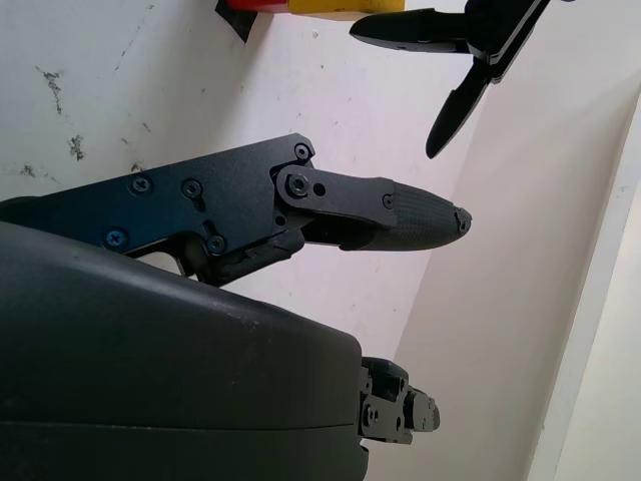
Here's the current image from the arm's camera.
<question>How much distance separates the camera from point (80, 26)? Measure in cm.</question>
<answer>17.9</answer>
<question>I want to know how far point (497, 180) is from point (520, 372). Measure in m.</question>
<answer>0.303</answer>
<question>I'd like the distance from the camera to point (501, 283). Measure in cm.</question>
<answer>60.3</answer>
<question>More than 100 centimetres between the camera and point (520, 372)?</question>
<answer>Nope.</answer>
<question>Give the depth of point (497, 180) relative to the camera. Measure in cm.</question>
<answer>65.3</answer>
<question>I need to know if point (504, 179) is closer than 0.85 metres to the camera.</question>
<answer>Yep.</answer>
